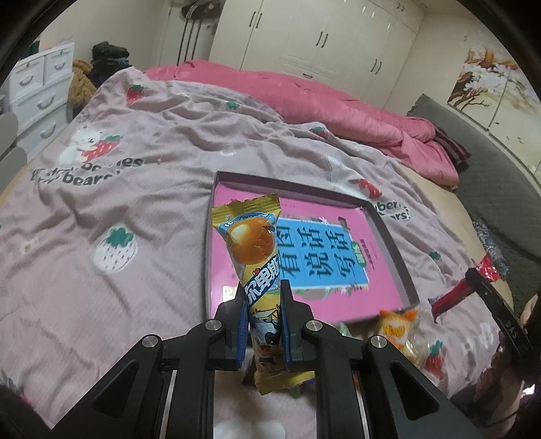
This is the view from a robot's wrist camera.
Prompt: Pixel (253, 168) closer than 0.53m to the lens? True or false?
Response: True

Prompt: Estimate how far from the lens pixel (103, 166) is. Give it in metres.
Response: Roughly 0.242m

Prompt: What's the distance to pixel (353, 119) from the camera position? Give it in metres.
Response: Roughly 0.701m

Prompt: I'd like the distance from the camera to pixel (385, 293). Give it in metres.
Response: Roughly 0.276m

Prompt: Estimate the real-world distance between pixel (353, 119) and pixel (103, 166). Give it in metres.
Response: Roughly 0.839m

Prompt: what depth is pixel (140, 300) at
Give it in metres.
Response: Roughly 0.169m

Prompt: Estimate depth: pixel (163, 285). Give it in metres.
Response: Roughly 0.192m

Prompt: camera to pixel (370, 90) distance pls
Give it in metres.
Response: Roughly 2.076m

